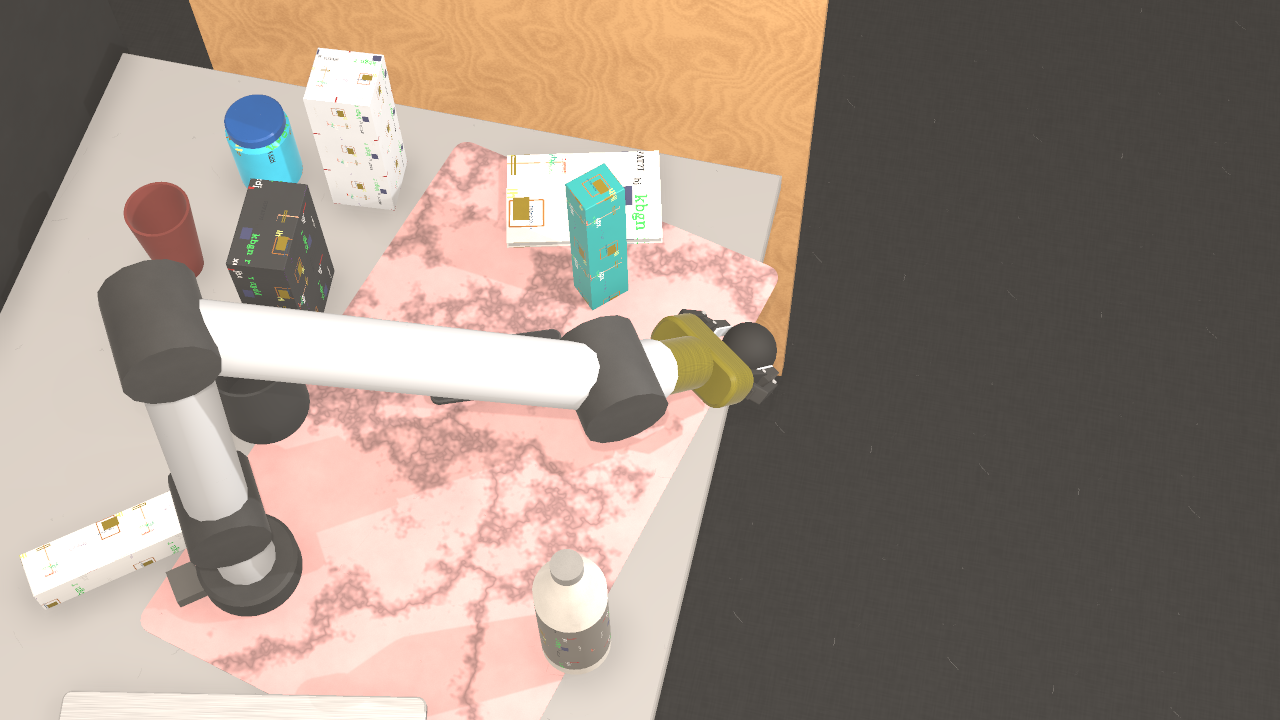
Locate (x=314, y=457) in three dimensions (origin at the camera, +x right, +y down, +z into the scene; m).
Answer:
(-0.336, 0.101, 1.833)

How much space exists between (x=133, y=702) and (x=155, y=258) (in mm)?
476

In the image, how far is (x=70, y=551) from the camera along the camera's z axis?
1745mm

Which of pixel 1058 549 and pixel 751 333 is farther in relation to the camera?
pixel 1058 549

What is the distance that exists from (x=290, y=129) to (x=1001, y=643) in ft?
4.266

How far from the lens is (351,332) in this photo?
141.1 cm

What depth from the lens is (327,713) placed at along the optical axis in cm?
169.0

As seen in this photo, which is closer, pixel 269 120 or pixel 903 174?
pixel 269 120

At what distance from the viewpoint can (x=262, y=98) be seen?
75.74 inches

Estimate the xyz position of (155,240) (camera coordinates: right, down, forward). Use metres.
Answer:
(-0.503, -0.124, 1.842)

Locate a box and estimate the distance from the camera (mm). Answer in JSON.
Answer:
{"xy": [103, 551], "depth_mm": 1744}

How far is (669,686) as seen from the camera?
2560 millimetres

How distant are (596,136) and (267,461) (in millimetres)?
730

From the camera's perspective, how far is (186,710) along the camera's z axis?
1.693 metres

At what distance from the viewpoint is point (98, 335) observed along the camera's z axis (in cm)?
190.7

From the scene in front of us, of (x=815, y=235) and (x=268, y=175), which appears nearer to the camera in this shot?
(x=268, y=175)

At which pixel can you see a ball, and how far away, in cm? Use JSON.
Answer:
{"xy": [752, 344], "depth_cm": 174.8}

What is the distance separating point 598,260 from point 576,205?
0.092 meters

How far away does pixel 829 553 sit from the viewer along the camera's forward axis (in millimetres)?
2656
